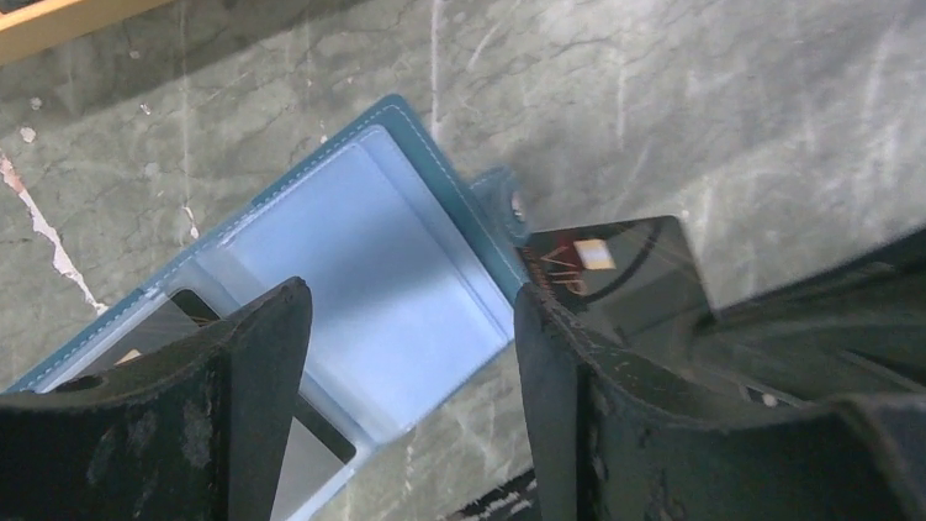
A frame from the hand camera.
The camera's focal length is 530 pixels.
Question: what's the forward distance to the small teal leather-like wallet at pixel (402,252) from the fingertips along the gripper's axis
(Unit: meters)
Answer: Approx. 0.025 meters

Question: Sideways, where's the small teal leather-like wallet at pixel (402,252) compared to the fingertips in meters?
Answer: Left by 0.004 meters

